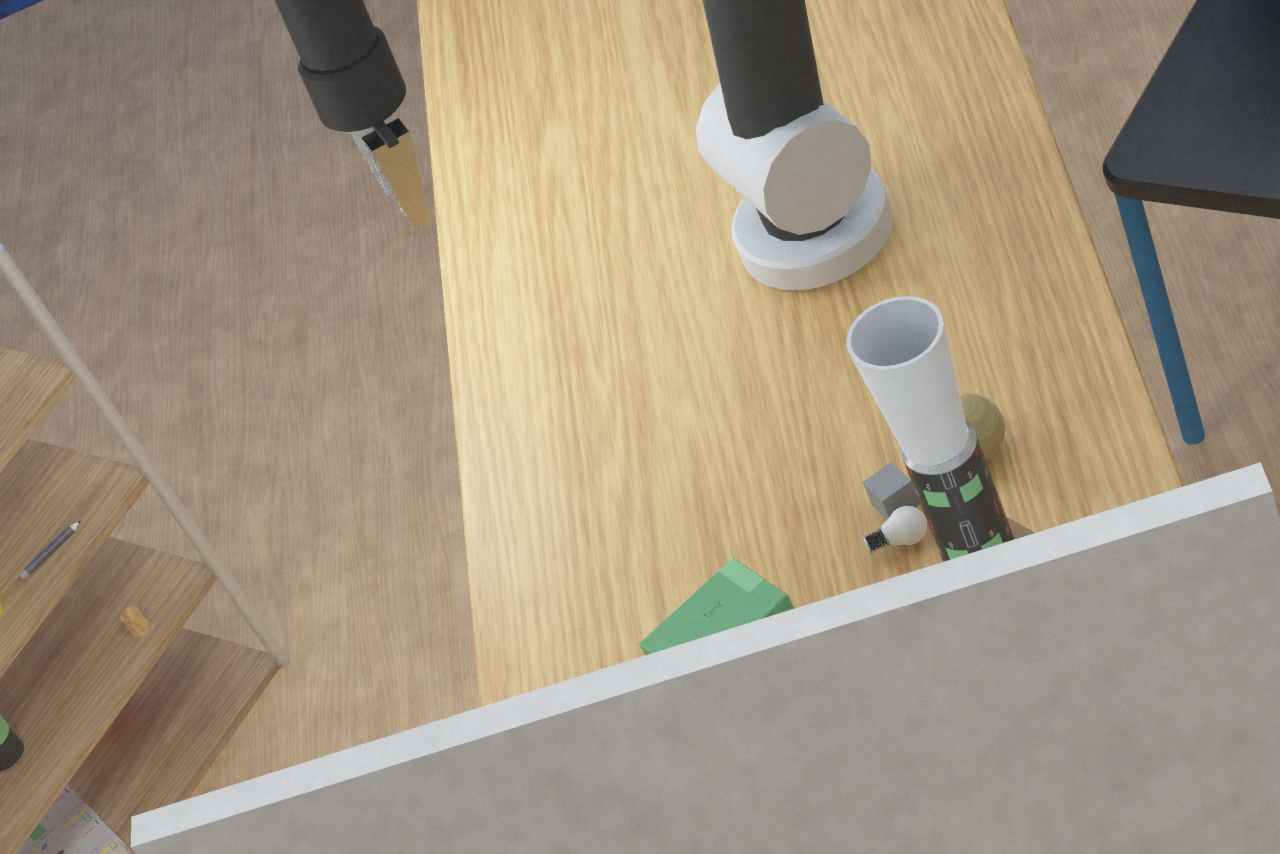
Give an estimate of the distance between the bulb at (x=898, y=529) and the cup at (x=911, y=376).
approximately 0.38 m
Please give distance of the cube at (x=890, y=490) from the spot at (x=294, y=638).
approximately 1.63 m
Which is nearer to the camera, would you say: the spot at (x=723, y=160) or the cup at (x=911, y=376)?
the cup at (x=911, y=376)
What's the camera's distance to the bulb at (x=898, y=529)?
approximately 2.08 m
Tell me how far into the scene the cube at (x=890, y=490) sits, measured from the camera.
approximately 2.10 m
What is the distance between the camera and the spot at (x=837, y=200)?
approximately 2.29 m
Calculate the distance from the spot at (x=723, y=160) to the spot at (x=837, y=200).
approximately 0.11 m
